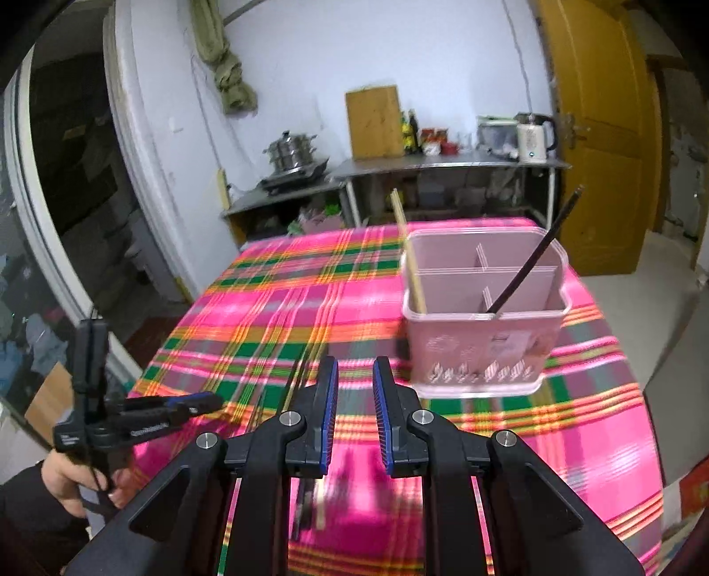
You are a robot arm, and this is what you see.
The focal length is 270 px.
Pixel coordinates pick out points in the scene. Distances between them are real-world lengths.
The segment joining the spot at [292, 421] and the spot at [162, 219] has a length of 142.1 centimeters.
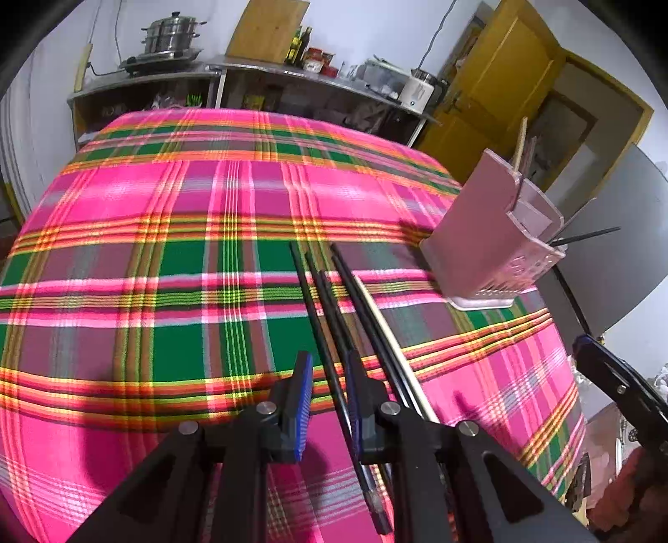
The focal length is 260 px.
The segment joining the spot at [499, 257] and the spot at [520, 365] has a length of 14.6 centimeters.
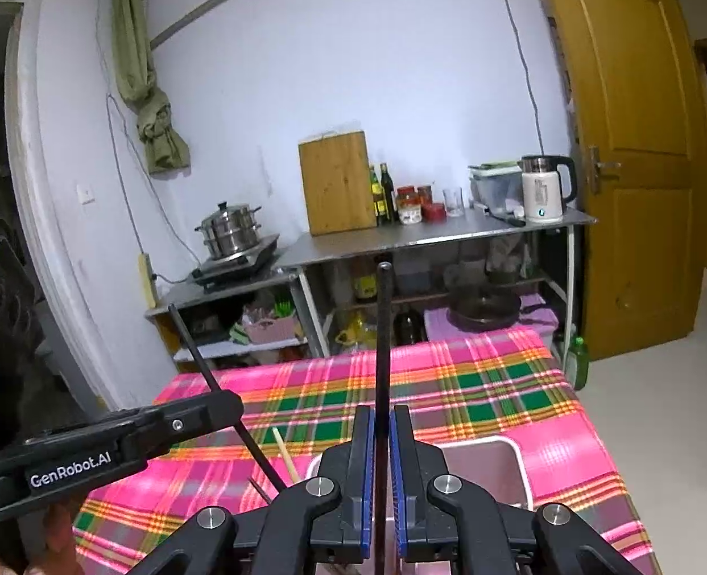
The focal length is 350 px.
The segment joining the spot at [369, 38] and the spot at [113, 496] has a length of 180.2 centimeters.
